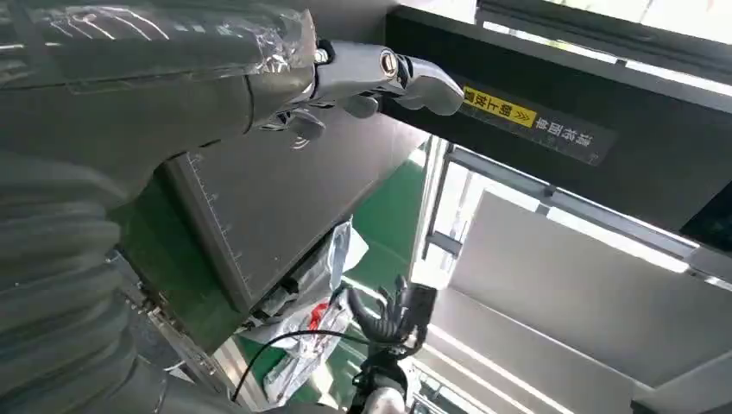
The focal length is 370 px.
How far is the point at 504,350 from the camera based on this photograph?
335.8 cm

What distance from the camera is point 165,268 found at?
1.219ft

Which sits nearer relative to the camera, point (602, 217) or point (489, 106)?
point (489, 106)

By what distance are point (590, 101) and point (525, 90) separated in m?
0.064

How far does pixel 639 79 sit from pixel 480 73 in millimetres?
150

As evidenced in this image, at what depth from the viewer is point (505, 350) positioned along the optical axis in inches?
132.13

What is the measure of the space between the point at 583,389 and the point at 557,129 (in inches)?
137.30

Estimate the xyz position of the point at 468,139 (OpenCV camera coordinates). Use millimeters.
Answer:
(124, -89, 474)

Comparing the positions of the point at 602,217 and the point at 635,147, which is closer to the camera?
the point at 635,147

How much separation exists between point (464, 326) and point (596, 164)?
11.223 feet

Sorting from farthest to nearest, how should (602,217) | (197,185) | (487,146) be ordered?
1. (602,217)
2. (487,146)
3. (197,185)

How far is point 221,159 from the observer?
326 millimetres

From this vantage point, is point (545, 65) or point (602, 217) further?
point (602, 217)

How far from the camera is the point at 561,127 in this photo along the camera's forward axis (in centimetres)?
39.3

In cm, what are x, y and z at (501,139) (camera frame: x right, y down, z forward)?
(15.7, -8.4, 44.6)

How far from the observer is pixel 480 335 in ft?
11.388

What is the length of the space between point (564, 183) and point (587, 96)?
0.351 feet

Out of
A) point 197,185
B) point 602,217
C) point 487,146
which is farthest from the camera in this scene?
point 602,217

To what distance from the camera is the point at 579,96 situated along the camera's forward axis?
14.38 inches

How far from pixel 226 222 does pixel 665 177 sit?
435 mm

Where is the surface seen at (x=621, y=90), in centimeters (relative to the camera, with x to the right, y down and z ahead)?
(23.3, -11.0, 34.0)

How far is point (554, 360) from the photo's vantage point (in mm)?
3232

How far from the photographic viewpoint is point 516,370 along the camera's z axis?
3.250 meters
